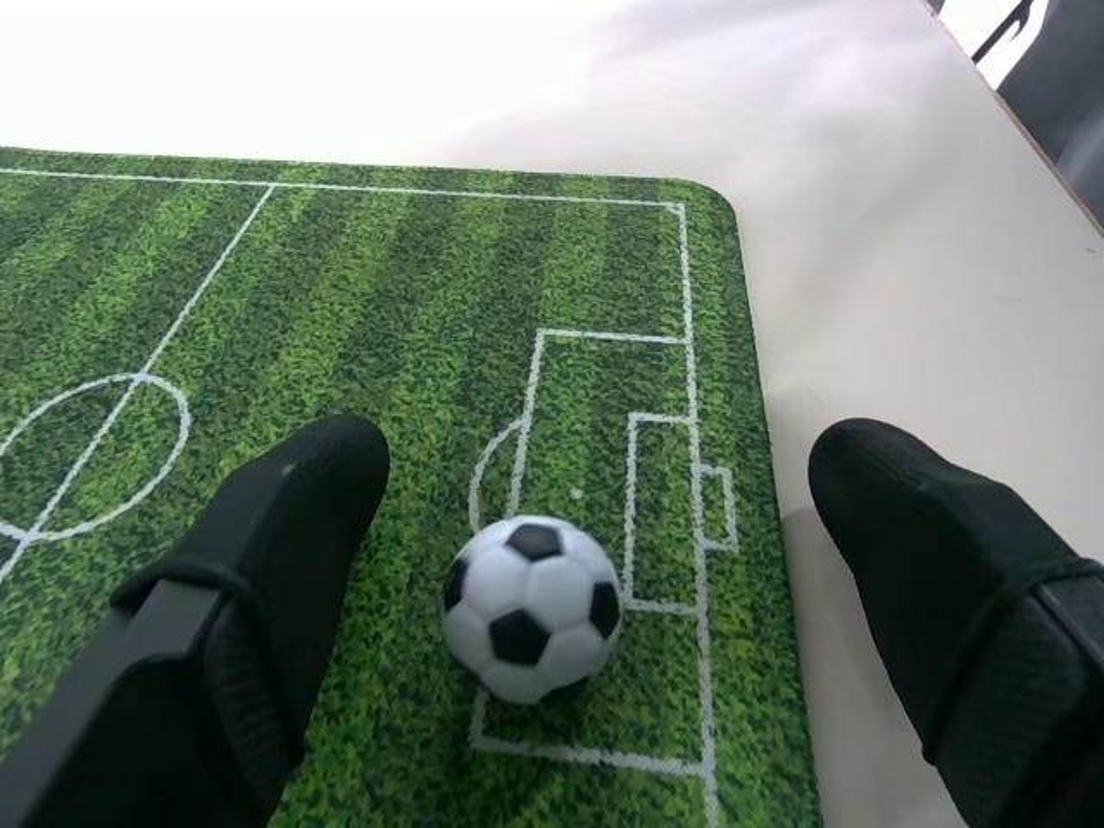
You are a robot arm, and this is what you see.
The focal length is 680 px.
Quick one: is the ball under 40 millimetres wide? Reply YES or NO.
YES

Find the distance between the ball and the camera. Answer in a sentence.
The z-distance from the camera to the ball is 78 millimetres.

